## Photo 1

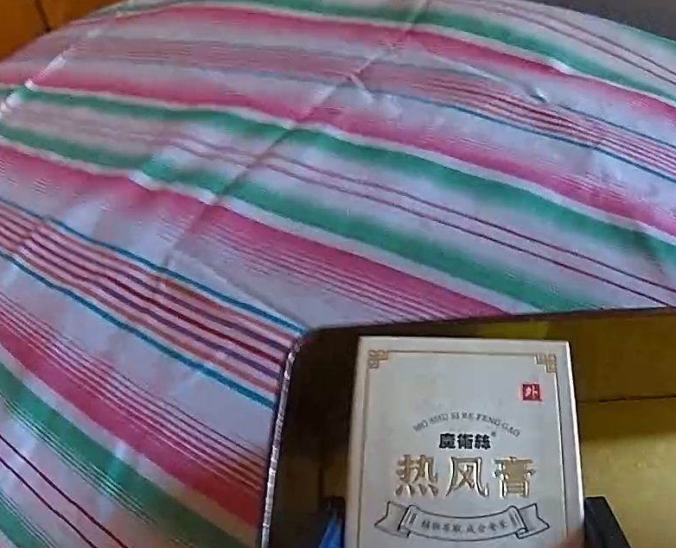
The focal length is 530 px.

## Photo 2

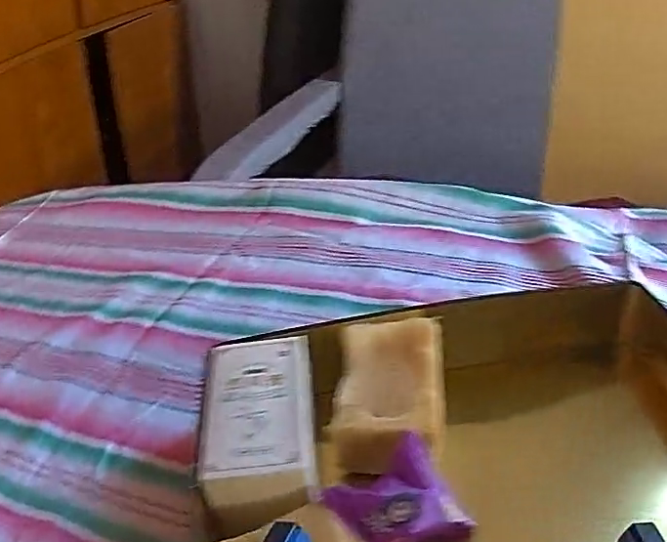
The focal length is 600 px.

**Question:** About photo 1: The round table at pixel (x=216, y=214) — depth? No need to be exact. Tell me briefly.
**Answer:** 246 millimeters.

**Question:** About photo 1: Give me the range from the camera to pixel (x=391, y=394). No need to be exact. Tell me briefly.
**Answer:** Roughly 116 millimeters.

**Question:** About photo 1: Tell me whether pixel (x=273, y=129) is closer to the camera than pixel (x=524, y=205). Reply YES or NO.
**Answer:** NO.

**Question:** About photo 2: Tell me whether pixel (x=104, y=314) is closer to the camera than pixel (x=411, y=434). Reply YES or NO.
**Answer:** NO.

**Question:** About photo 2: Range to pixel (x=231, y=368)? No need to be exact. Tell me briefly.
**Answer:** About 317 millimeters.

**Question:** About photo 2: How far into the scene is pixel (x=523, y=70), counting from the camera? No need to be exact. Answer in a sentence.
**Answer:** I'd estimate 940 millimeters.

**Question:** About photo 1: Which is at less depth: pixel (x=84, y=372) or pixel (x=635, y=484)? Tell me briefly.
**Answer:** Looks like pixel (x=635, y=484).

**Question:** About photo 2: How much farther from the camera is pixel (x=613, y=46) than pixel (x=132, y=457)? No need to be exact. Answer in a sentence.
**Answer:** It's 528 millimeters deeper.

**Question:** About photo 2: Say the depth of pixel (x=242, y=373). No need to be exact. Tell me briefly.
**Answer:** 313 millimeters.

